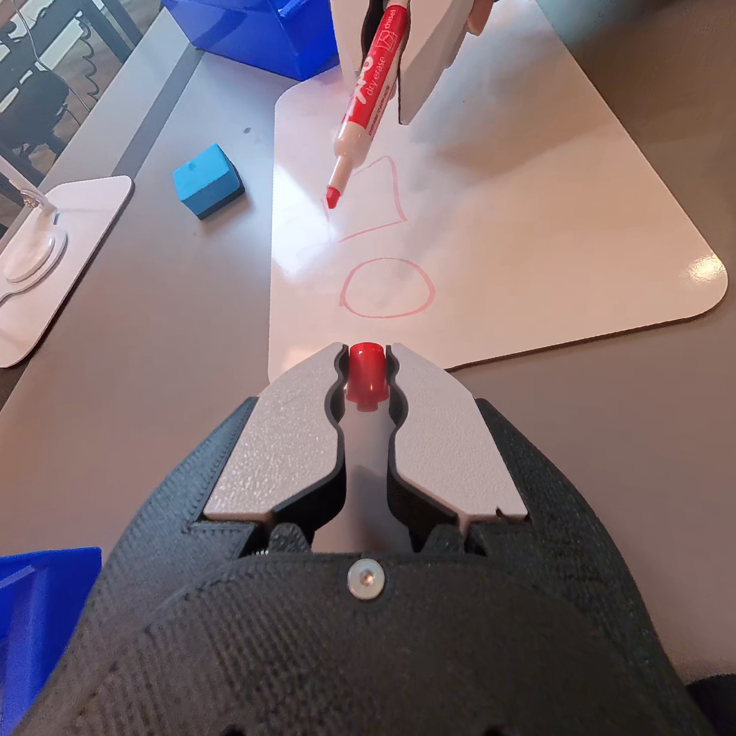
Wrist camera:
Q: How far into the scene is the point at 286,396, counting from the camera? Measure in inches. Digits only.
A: 3.8
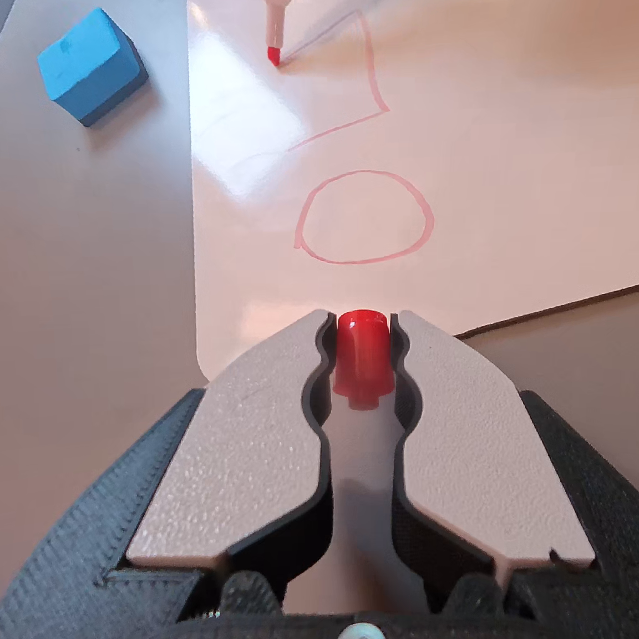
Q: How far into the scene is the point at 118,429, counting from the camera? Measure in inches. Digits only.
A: 7.8
